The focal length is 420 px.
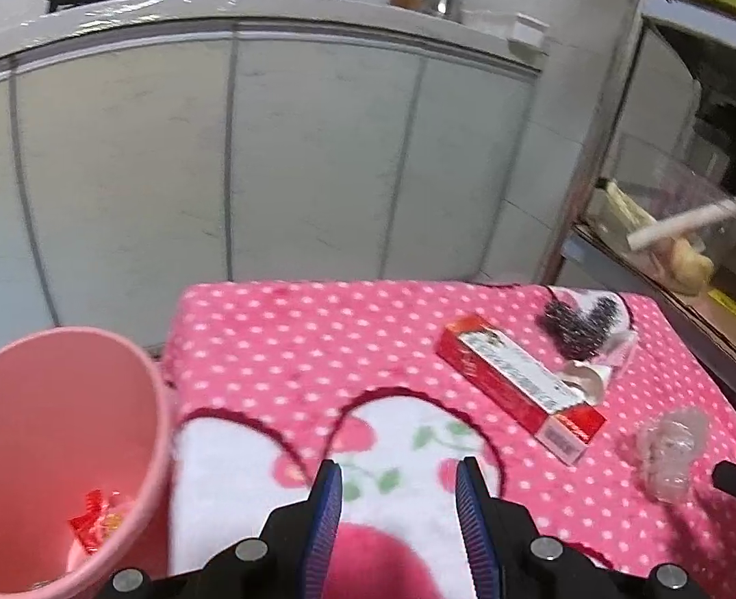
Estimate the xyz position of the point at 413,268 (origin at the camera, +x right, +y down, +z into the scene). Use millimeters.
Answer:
(123, -87, 1157)

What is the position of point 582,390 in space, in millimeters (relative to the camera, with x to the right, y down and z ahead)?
(161, 64, 281)

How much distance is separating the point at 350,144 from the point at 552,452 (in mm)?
753

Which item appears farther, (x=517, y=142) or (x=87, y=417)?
(x=517, y=142)

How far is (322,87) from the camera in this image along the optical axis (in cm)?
74.2

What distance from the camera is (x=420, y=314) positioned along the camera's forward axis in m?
0.352

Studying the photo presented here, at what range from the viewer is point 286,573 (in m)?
0.068

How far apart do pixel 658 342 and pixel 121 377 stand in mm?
524

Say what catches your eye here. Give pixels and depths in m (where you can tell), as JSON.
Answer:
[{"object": "metal shelf rack", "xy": [712, 283]}, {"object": "steel wool scrubber", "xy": [578, 318], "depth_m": 0.337}, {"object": "red wrapper", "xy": [93, 517], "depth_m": 0.330}, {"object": "pink bin", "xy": [41, 469]}, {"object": "pink dotted cloth", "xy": [282, 346], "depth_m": 0.302}]

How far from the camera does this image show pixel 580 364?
11.26 inches

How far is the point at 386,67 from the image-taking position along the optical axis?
30.57 inches

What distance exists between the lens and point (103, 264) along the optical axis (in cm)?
70.0

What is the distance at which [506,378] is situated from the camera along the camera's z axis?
0.905 ft

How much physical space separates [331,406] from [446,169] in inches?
34.42

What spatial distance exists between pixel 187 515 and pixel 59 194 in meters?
0.676

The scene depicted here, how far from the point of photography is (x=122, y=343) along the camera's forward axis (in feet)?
0.891

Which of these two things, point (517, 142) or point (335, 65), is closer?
point (335, 65)

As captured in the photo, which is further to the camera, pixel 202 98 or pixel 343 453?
pixel 202 98
